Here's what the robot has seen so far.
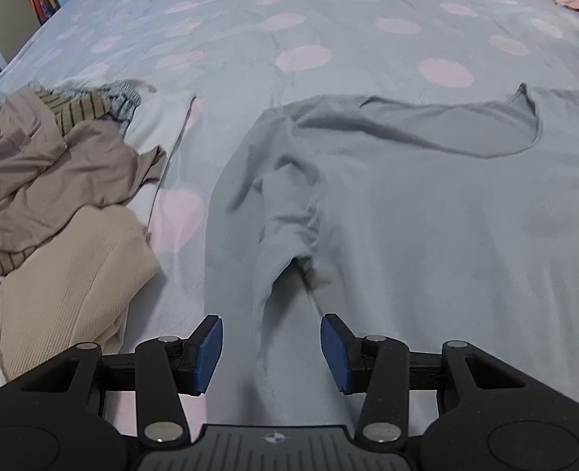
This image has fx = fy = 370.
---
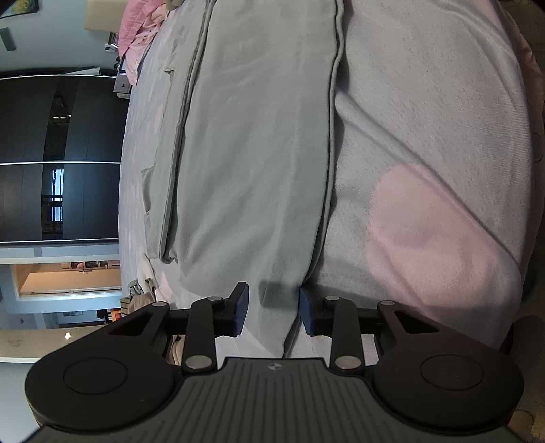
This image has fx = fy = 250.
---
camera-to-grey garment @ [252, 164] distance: 6.8 in
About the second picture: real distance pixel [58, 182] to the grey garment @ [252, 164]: 105.2 in
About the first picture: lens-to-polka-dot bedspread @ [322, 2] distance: 22.7 in
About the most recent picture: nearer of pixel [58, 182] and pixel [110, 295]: Pixel [58, 182]
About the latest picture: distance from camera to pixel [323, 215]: 5.1 in
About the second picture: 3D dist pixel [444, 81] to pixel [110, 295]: 161.1 in
